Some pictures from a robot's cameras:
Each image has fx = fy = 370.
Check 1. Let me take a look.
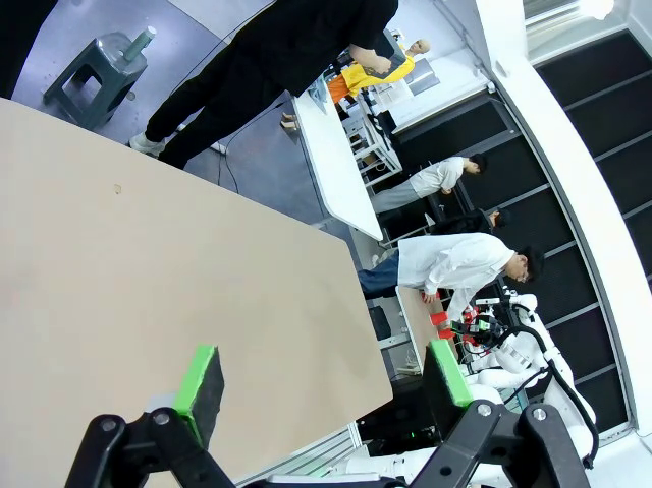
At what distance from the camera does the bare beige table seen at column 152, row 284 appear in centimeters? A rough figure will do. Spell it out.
Fifty-four centimetres.
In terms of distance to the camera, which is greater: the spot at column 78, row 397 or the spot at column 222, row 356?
The spot at column 222, row 356.
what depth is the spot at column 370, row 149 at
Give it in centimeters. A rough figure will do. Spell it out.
Three hundred thirty-eight centimetres.
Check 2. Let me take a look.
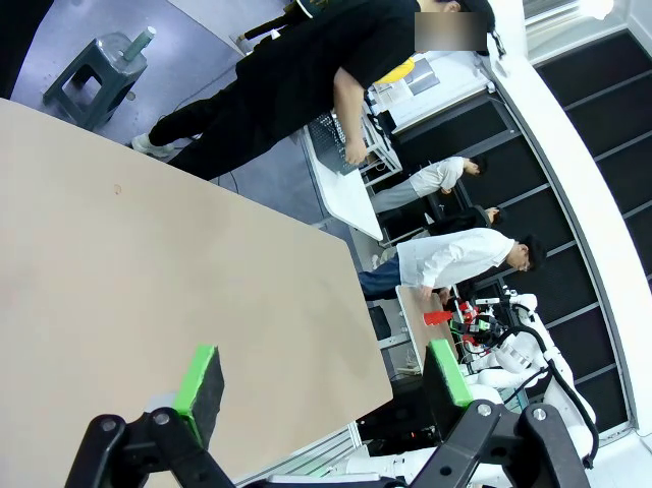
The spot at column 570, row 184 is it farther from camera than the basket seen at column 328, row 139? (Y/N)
Y.
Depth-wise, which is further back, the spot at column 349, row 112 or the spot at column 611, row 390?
The spot at column 611, row 390.
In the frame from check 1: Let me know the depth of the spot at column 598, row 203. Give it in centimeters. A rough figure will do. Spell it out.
Three hundred nine centimetres.
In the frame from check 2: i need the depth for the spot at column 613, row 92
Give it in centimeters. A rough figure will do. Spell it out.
Three hundred seven centimetres.
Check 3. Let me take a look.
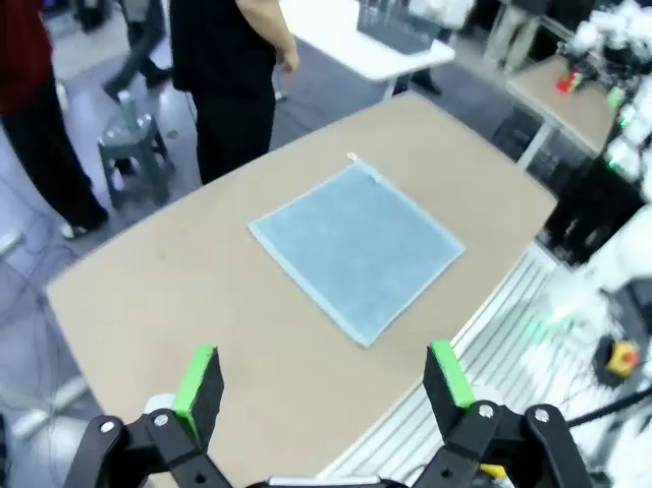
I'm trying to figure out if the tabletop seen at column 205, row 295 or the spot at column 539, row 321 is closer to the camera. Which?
The tabletop seen at column 205, row 295.
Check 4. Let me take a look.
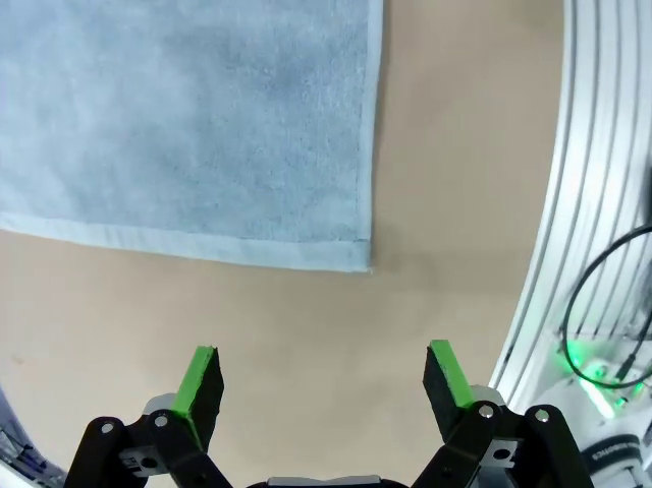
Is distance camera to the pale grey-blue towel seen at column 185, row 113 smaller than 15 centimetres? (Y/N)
N.
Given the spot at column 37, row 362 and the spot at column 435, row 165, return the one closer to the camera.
The spot at column 435, row 165.
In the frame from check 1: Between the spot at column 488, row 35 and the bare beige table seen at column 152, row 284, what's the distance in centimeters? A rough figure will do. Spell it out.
Four hundred one centimetres.
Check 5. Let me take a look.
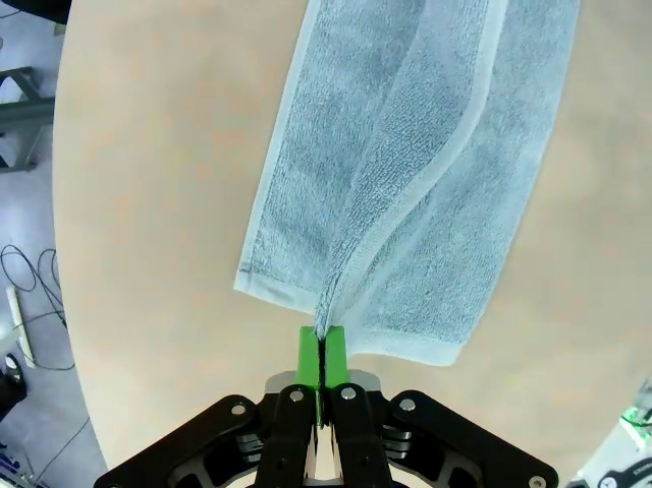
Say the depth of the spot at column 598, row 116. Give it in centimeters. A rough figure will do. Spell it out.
Nineteen centimetres.
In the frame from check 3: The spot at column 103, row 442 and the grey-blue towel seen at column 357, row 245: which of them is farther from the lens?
The grey-blue towel seen at column 357, row 245.
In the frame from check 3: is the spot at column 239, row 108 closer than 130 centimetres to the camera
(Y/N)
Y.
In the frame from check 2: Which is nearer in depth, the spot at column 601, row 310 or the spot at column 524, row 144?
The spot at column 601, row 310.
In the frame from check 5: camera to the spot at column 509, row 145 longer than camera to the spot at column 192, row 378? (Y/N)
N.
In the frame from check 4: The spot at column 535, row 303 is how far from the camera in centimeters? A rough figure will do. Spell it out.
Thirty-six centimetres.
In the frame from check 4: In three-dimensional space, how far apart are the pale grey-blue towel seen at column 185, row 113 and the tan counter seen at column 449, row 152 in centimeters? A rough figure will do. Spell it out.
Fifteen centimetres.
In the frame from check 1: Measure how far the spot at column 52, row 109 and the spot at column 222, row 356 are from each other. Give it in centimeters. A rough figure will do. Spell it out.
One hundred forty-eight centimetres.
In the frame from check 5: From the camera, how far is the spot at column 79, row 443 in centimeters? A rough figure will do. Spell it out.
One hundred sixty-four centimetres.
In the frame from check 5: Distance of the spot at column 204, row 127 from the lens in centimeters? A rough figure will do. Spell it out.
Twenty-one centimetres.
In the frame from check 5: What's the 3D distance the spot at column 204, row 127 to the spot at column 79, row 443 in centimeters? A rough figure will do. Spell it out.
Two hundred thirty-four centimetres.
